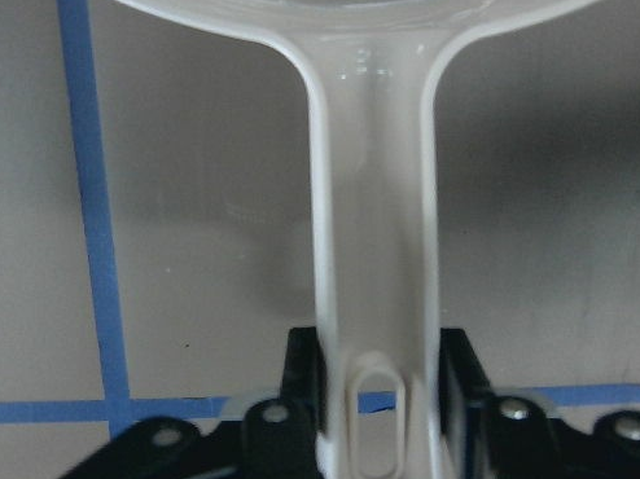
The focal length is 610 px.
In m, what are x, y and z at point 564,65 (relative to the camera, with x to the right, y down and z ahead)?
(0.087, -0.062, 0.211)

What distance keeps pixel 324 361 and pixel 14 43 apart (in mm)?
150

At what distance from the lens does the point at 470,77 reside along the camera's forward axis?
8.34 inches

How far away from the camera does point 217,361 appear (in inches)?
9.64

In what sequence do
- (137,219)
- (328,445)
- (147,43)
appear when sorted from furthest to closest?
(137,219), (147,43), (328,445)

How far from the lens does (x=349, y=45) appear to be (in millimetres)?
160

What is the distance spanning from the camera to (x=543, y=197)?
22.7 cm

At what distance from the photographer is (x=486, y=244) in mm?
232

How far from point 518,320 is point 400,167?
114mm

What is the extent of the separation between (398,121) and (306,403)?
0.078 meters

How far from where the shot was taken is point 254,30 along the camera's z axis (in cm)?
15.6

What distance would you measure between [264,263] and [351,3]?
99mm

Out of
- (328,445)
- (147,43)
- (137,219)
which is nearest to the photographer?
(328,445)

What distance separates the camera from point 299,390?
0.124 m

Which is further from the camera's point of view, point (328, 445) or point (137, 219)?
point (137, 219)

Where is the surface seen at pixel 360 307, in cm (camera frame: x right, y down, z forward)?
(1.1, 1.8, 16.3)

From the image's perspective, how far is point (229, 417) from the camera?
4.43 inches

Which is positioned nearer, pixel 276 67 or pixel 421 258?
pixel 421 258

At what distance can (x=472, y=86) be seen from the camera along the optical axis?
213mm

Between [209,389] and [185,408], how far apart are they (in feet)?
0.043

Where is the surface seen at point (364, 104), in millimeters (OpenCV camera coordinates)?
(12, -36, 161)

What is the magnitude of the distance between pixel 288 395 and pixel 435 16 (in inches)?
4.80
